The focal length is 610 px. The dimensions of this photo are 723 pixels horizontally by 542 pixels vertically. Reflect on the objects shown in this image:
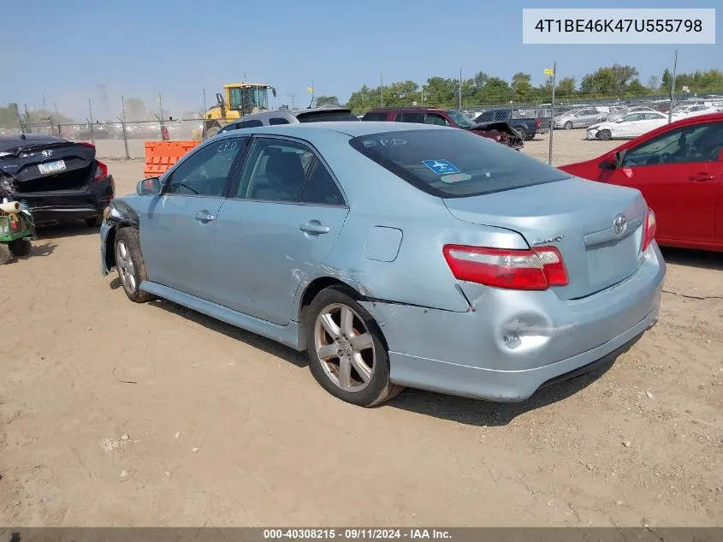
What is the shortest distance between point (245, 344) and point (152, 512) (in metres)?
1.90

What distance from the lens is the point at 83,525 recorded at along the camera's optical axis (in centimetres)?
268

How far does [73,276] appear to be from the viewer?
685cm

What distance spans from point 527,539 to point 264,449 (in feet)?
4.60

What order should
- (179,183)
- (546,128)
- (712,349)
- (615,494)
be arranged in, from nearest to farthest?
1. (615,494)
2. (712,349)
3. (179,183)
4. (546,128)

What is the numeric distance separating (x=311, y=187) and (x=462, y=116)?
15.0 metres

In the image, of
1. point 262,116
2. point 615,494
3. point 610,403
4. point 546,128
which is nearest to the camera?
point 615,494

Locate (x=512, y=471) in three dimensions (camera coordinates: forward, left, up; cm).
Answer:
(293, -73, -97)

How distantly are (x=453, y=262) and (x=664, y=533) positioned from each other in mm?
1440

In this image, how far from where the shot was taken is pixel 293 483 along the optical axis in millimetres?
2908

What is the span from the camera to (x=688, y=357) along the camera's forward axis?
4070 mm

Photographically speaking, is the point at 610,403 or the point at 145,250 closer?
the point at 610,403

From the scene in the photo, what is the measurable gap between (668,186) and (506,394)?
13.8 ft

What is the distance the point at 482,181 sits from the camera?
346 centimetres

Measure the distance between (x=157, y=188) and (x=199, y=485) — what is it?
2844 mm

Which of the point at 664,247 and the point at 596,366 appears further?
the point at 664,247

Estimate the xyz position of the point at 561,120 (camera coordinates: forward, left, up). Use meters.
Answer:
(34.31, -11.34, 8.53)

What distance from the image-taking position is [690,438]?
3117 mm

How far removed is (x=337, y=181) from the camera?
11.8 feet

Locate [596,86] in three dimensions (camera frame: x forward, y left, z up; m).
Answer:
(44.34, -17.23, 13.53)

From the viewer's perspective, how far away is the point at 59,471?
3.07m

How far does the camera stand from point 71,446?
3301mm

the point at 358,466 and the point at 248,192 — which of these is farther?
the point at 248,192
